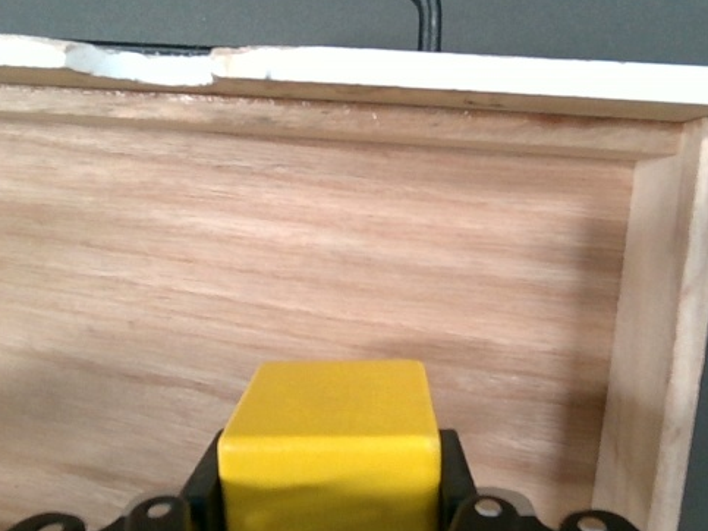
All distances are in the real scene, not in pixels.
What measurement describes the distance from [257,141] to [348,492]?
153mm

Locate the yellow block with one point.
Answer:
(332, 477)

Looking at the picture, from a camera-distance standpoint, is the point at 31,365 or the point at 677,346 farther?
the point at 31,365

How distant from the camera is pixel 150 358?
0.248 metres

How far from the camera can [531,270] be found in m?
0.232

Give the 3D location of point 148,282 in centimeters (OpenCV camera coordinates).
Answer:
(-8.8, 0.7, 24.4)

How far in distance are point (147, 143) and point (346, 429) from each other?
0.530 feet

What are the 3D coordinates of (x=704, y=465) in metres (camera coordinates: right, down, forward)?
(0.203, 0.116, 0.322)

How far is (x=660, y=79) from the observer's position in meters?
0.147

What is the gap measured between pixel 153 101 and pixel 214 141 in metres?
0.041

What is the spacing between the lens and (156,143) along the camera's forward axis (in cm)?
23.6

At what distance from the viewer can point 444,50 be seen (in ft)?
0.968

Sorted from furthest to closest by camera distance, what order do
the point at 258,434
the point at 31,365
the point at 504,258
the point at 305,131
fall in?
the point at 31,365, the point at 504,258, the point at 305,131, the point at 258,434

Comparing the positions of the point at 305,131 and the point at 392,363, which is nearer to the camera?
the point at 392,363

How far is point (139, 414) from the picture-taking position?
9.92 inches

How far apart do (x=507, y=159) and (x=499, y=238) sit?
3.2 centimetres

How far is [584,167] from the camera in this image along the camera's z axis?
0.223 m

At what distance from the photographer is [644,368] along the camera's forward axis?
19.8cm
